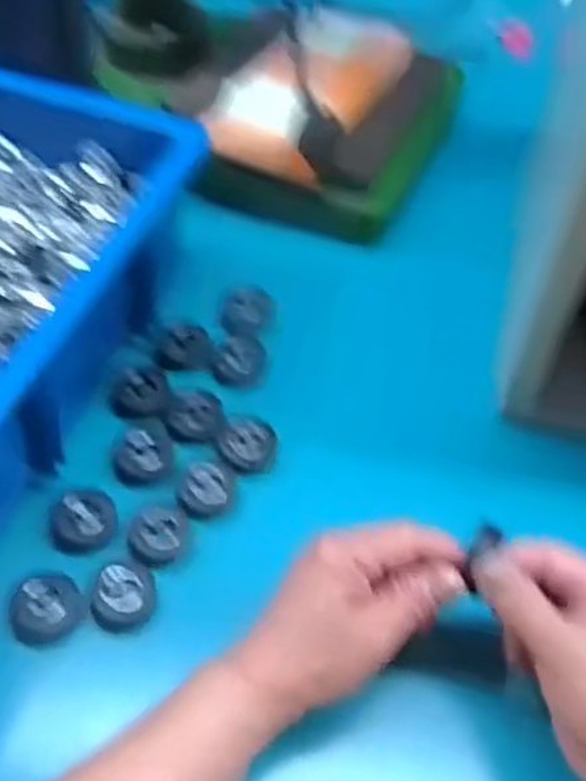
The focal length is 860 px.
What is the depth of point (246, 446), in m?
0.522
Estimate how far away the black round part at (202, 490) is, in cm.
50.5
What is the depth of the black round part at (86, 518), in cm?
48.6
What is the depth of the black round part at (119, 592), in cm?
45.9
